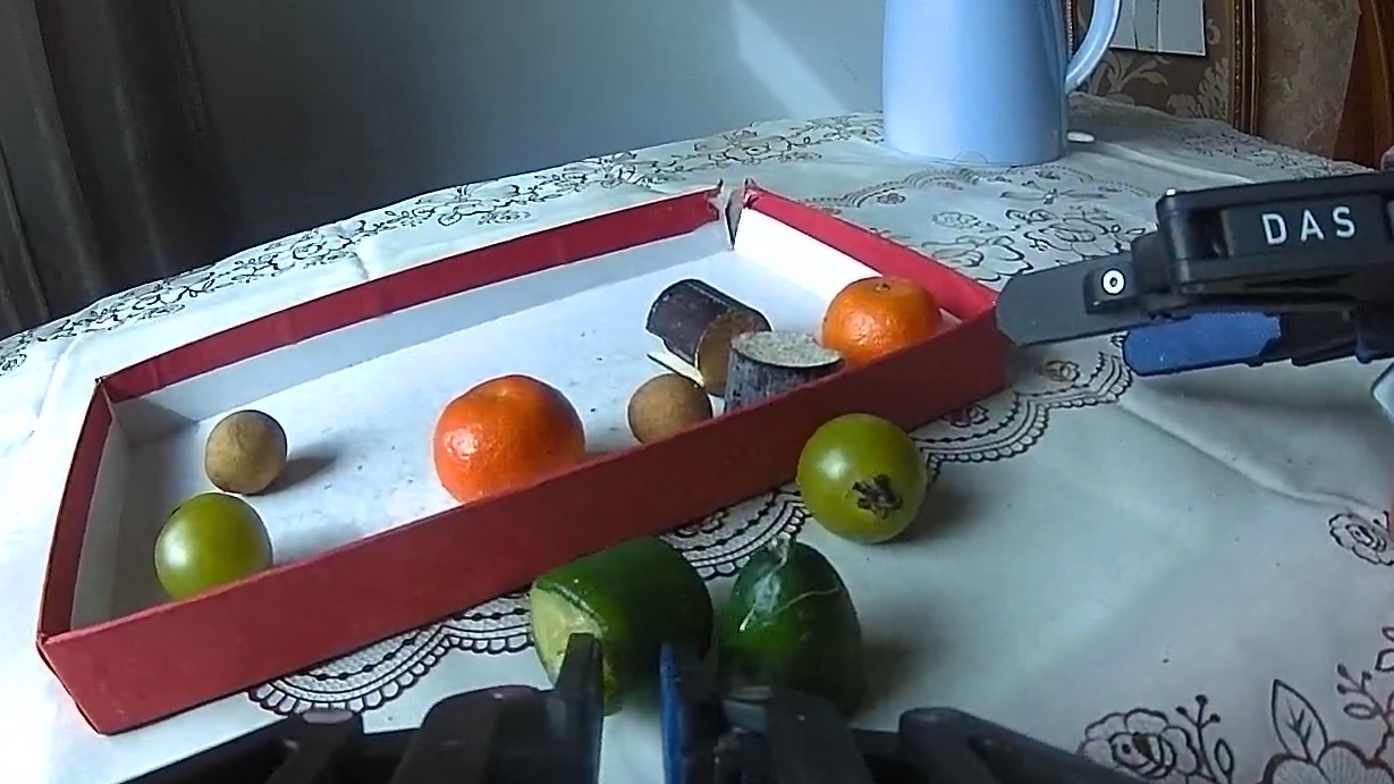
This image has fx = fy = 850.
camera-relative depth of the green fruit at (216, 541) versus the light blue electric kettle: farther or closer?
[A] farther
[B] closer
[B]
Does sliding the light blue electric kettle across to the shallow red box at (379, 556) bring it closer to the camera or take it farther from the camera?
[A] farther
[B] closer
[B]
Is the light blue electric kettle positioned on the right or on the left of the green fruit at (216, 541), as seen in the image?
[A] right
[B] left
[A]
